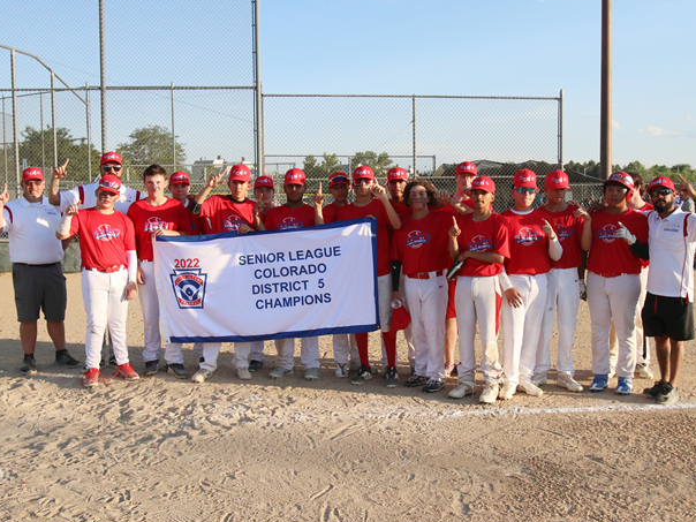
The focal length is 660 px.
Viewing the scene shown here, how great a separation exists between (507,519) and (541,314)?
8.48ft

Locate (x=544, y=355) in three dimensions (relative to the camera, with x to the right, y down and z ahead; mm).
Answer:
(1830, 880, 6073)

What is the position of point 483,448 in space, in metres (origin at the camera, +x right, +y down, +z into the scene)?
(0.95, 1.31, 4.57)

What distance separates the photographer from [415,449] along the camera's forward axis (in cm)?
458

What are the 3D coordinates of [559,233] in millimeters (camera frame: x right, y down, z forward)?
(1910, -250, 5883)

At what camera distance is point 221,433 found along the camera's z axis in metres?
4.99

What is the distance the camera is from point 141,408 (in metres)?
5.61

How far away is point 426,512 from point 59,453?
2643 mm

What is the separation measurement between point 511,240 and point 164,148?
926 centimetres

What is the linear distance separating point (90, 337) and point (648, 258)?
5.12 meters

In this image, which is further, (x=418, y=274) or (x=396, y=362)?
(x=396, y=362)

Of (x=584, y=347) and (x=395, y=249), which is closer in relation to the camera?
(x=395, y=249)

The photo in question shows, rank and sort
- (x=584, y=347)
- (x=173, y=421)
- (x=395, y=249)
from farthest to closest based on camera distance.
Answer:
(x=584, y=347), (x=395, y=249), (x=173, y=421)

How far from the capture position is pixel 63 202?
272 inches

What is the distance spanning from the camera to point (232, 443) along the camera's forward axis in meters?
4.80

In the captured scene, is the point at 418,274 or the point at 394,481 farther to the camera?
the point at 418,274

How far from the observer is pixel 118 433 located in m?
5.03

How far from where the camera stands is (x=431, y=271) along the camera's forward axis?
596 centimetres

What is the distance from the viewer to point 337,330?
6.39 metres

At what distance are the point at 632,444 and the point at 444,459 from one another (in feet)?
4.47

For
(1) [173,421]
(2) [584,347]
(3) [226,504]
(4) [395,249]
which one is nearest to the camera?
(3) [226,504]

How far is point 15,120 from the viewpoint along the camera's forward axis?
14.6 metres

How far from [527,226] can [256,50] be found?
6.00m
